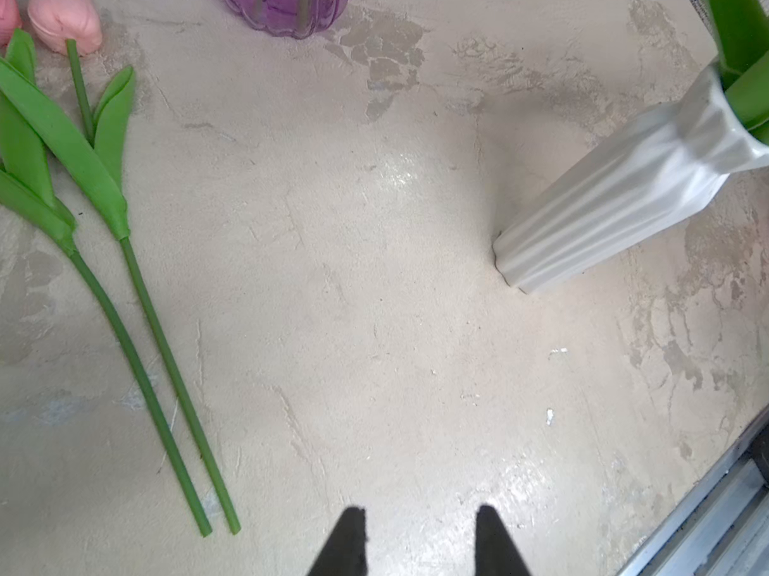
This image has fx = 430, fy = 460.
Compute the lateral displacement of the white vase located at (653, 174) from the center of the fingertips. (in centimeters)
Right: 11.5 cm
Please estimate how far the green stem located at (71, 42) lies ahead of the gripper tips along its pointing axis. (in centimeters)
About 22.9 cm
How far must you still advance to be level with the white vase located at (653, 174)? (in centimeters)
About 15.2 cm
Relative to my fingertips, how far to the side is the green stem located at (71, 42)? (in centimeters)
Left: 21.3 cm
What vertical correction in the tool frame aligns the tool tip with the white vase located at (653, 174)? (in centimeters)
Up: 4.0 cm
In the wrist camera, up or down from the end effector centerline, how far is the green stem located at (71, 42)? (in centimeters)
Up: 9.6 cm
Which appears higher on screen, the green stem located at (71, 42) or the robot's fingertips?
The green stem located at (71, 42)
